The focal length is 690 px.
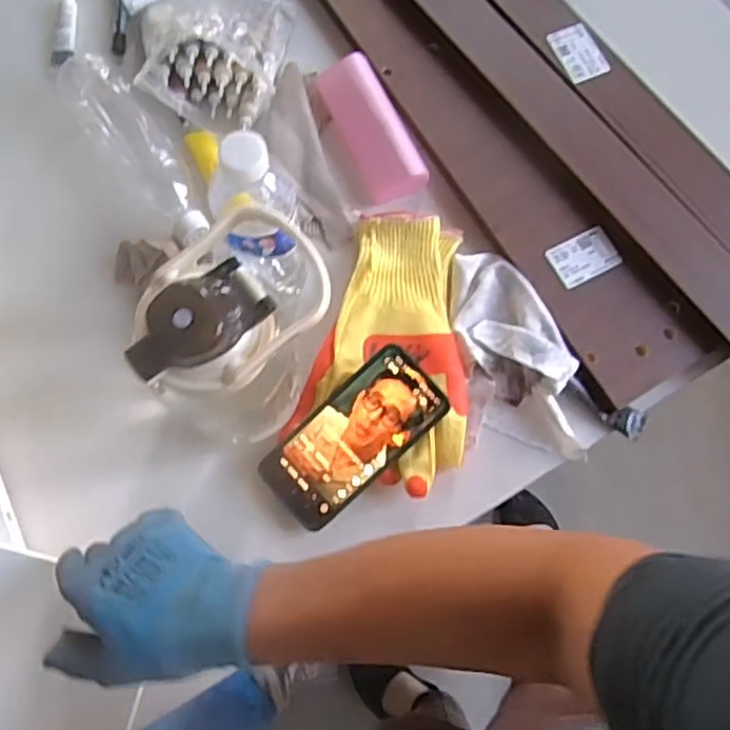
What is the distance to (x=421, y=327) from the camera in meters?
0.615

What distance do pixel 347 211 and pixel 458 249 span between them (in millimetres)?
115

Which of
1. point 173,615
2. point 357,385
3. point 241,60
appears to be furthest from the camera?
point 241,60

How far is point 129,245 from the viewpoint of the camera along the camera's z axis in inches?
24.31

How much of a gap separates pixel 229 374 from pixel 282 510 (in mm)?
223

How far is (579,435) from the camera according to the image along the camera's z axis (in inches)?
24.31

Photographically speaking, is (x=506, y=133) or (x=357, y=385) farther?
(x=506, y=133)

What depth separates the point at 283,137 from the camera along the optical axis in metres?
0.667

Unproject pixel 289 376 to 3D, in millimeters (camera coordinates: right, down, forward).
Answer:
(-64, 9, 578)

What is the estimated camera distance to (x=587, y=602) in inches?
12.63

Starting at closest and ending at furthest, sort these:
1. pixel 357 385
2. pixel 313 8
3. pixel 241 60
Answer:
pixel 357 385
pixel 241 60
pixel 313 8

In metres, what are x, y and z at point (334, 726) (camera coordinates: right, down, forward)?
(-0.055, 0.613, 1.240)

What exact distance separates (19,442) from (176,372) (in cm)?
29.1

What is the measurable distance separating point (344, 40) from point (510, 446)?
1.467 ft

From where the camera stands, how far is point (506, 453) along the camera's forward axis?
629mm

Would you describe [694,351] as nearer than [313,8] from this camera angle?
Yes

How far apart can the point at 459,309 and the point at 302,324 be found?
261 mm

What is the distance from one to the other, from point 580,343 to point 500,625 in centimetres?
31.5

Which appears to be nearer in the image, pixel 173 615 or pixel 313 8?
pixel 173 615

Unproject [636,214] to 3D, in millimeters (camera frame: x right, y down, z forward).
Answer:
(251, -140, 641)

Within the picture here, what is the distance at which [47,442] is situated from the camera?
24.44 inches

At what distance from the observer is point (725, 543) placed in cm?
144.0

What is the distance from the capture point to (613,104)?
670 mm
